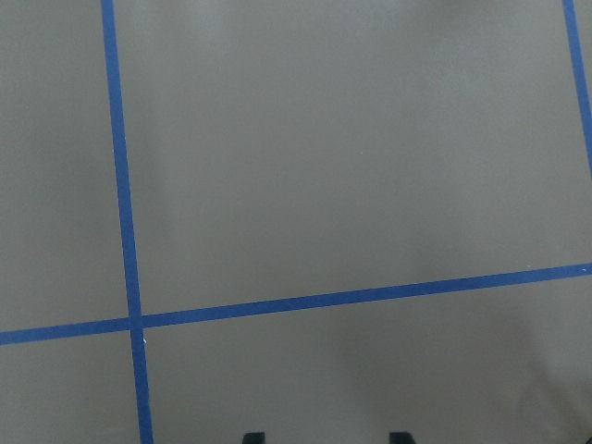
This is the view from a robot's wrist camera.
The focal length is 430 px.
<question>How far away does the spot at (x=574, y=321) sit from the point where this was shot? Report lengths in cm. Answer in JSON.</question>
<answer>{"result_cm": 36.3}</answer>
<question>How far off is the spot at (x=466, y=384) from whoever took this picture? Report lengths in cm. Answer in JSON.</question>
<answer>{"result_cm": 35.6}</answer>
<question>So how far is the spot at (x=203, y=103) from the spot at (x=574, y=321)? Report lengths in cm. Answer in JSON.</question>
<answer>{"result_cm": 36.4}</answer>
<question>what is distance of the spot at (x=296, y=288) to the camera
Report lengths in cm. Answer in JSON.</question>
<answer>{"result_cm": 35.4}</answer>
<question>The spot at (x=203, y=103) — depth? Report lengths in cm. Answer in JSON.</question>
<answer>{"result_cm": 35.9}</answer>
